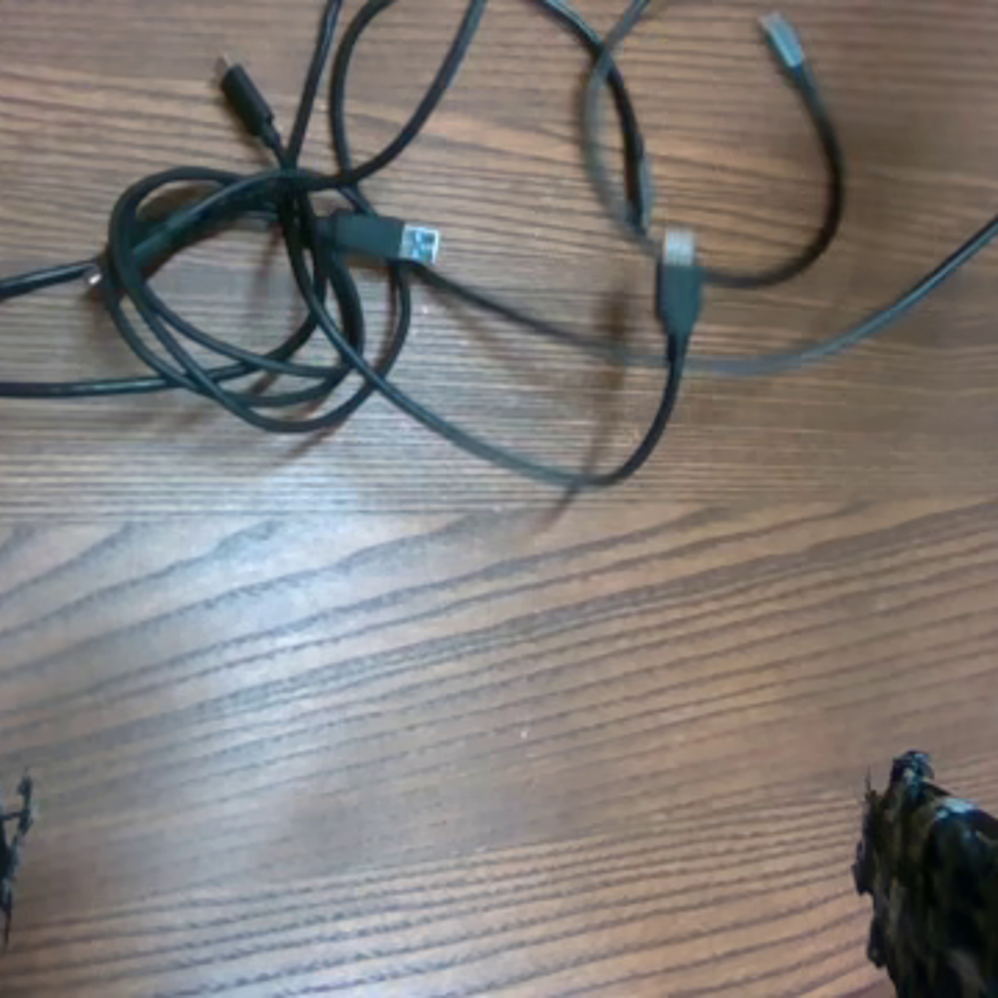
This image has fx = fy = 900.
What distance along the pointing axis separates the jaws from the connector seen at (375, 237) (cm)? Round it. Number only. 26
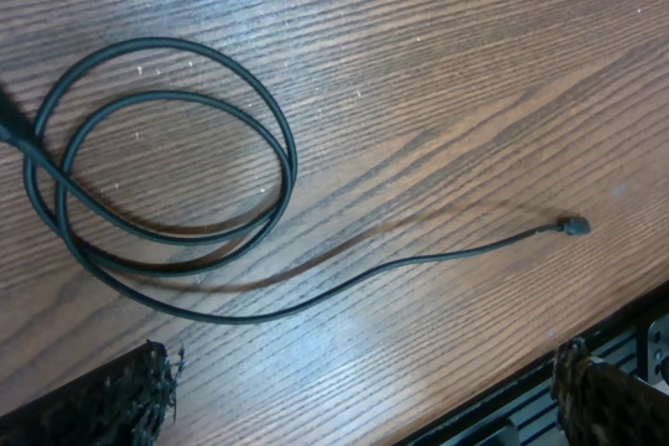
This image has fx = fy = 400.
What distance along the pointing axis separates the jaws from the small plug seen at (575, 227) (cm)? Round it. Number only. 18
